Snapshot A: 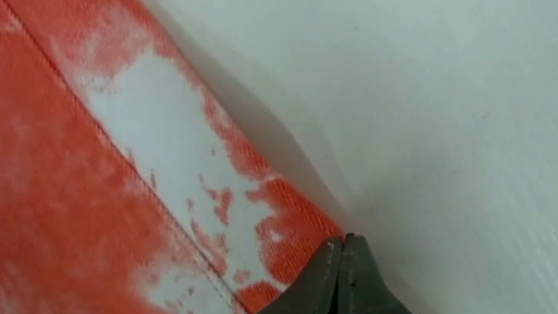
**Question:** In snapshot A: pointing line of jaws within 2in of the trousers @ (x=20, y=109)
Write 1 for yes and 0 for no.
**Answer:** 0

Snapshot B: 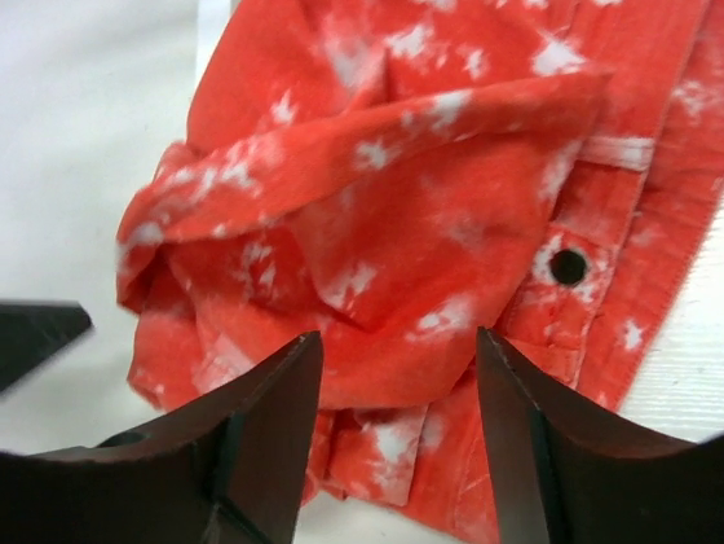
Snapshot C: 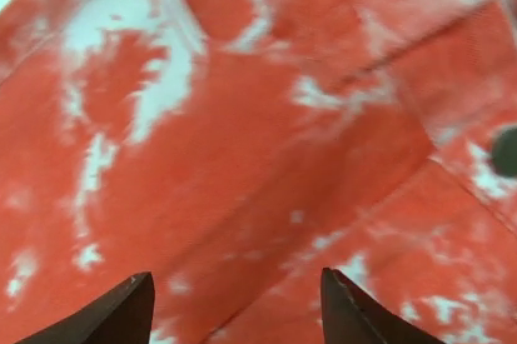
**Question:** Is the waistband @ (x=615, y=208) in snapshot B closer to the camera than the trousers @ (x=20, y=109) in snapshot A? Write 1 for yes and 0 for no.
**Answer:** 0

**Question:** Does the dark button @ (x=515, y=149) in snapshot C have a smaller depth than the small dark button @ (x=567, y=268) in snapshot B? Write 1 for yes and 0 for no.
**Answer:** 1

